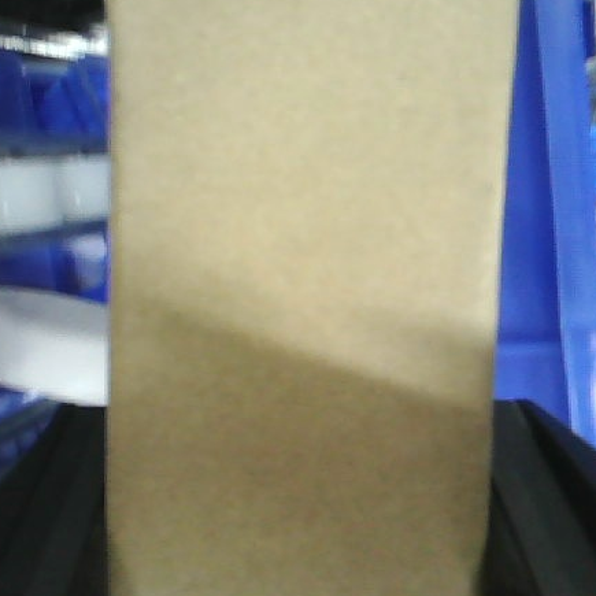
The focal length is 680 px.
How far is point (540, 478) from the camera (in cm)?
8.7
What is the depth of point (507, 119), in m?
0.084
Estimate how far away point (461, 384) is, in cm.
8.4
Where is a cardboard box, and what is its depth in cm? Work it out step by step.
Pixel: (307, 232)
Edge pixels: (111, 286), (498, 286)
Span in pixels = 498 − 111 = 387 px
Physical span ≈ 4.8 cm
Distance = focal length × physical span / span in pixels = 680 × 4.8 / 387 = 8.4 cm
